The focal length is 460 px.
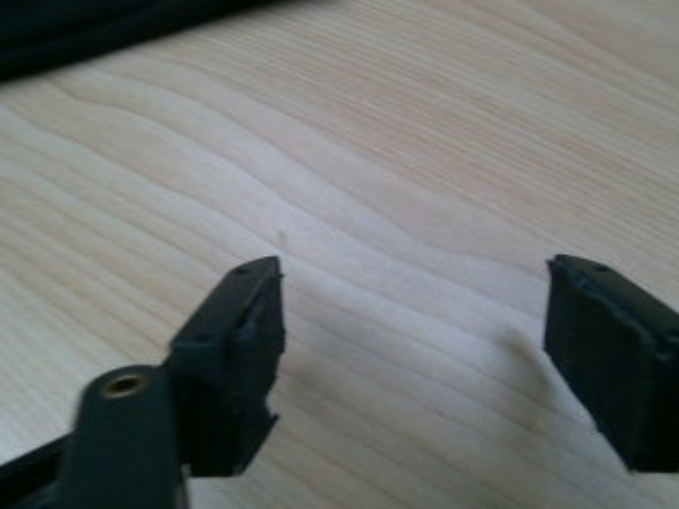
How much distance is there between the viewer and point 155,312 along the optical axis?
0.124m

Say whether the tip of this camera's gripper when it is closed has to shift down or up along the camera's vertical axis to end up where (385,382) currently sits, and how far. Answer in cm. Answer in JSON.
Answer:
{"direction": "down", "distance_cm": 2.4}

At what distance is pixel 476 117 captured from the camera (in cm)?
14.8

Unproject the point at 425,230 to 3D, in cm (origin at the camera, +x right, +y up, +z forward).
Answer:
(2.5, 0.7, 12.9)

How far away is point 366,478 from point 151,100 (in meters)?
0.137

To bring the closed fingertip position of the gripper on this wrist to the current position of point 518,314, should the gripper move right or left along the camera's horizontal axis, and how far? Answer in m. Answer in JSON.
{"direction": "right", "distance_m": 0.029}

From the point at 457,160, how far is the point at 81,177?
116 millimetres

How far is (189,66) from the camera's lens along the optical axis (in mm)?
168

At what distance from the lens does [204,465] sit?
67 millimetres

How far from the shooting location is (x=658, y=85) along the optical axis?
0.491ft

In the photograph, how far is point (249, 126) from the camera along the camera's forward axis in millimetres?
153

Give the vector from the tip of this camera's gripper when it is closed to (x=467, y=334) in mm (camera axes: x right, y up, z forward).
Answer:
(15, -14, 3)

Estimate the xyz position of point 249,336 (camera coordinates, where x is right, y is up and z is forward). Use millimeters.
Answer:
(-13, -12, 70)

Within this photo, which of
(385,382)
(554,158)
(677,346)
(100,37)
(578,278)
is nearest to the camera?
(677,346)

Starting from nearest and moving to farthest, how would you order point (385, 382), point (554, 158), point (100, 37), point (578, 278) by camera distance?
point (578, 278) < point (385, 382) < point (554, 158) < point (100, 37)

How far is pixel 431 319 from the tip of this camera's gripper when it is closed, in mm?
13

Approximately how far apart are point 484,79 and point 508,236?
0.207 ft

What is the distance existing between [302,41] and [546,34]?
9.0 centimetres

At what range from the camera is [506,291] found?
4.68 inches

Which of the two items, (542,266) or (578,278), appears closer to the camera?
(578,278)

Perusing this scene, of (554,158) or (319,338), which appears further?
(554,158)

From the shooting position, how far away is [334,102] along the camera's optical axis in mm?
155

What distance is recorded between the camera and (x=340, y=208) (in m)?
0.135

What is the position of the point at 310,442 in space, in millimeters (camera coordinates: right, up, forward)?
(-6, -43, 106)

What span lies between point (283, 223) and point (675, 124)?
0.427 ft

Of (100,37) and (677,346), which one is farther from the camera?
(100,37)

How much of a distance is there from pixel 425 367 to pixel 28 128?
0.148 meters
